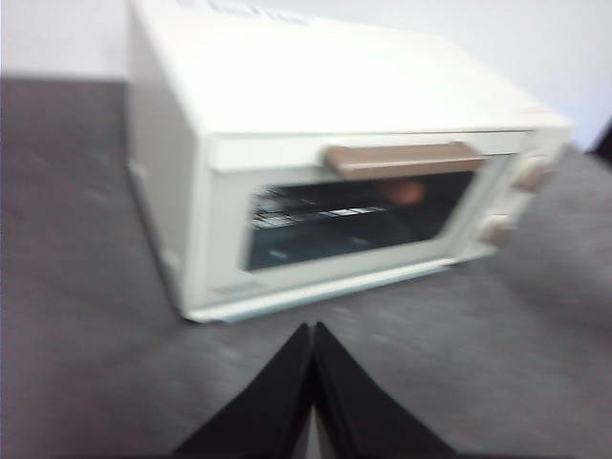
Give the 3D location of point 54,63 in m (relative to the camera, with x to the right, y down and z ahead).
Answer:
(-0.361, -0.234, 0.610)

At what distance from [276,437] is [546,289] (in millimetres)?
575

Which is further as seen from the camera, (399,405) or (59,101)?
(59,101)

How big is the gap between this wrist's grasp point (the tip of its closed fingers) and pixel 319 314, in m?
0.31

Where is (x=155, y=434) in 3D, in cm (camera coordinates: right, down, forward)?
(-11.2, 14.5, 30.9)

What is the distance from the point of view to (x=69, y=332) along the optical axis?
34.8 centimetres

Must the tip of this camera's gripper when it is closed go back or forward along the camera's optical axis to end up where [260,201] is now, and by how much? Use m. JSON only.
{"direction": "forward", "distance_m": 0.176}

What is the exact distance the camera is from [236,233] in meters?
0.31

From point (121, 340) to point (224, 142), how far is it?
203 mm

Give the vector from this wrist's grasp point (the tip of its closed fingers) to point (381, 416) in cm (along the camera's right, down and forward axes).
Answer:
(1.0, 0.2, -5.0)

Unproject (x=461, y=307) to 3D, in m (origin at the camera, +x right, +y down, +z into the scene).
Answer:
(0.167, 0.087, 0.491)

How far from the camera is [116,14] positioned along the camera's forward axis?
0.60m

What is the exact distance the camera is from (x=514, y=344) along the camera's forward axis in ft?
1.54

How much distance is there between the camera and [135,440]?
30.3 cm

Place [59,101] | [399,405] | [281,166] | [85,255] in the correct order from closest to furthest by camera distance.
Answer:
1. [399,405]
2. [281,166]
3. [85,255]
4. [59,101]

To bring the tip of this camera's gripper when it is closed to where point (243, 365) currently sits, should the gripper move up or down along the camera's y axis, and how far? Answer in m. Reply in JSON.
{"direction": "down", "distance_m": 0.085}

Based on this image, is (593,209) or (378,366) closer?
(378,366)

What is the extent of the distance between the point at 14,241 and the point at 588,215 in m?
0.82

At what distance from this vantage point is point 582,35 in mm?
1045

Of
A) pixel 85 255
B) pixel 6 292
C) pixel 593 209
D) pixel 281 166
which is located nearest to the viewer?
pixel 281 166

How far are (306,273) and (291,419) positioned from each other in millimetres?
304

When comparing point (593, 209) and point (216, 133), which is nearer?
point (216, 133)

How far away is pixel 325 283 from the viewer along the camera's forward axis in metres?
0.42

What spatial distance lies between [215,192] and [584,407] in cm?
41.5

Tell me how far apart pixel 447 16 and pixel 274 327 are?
2.327ft

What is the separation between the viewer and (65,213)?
0.44 meters

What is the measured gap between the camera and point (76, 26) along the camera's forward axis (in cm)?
59.0
